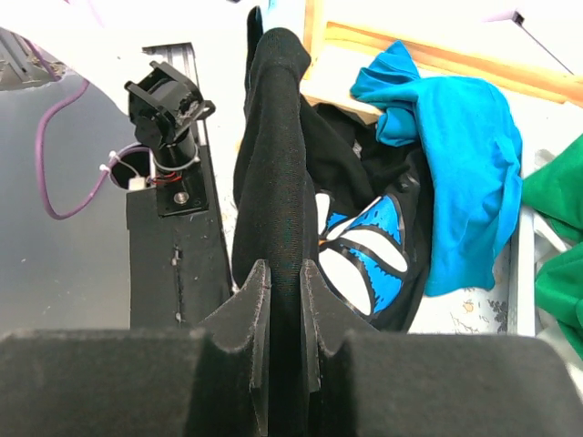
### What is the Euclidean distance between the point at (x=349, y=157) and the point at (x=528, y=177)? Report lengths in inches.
7.8

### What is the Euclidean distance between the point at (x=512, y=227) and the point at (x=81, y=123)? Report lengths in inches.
25.4

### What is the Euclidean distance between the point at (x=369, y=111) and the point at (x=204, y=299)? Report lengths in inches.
14.2

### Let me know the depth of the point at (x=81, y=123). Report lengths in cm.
59.3

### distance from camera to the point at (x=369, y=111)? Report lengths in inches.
21.2

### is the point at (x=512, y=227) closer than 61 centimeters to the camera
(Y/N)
Y

